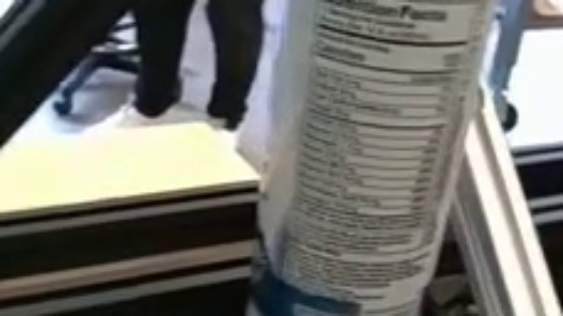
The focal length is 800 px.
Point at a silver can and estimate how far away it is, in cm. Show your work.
Pixel: (356, 154)
Edge pixels: (268, 135), (461, 162)
Size in pixels = sqrt((461 - 268)^2 + (162 - 135)^2) = 195 px
Actual size: about 5.7 cm
Distance = focal length * actual size / size in pixels = 800 * 5.7 / 195 = 23.4 cm
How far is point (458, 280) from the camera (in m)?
0.319
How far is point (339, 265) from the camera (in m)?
0.238
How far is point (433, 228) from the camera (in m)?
0.239
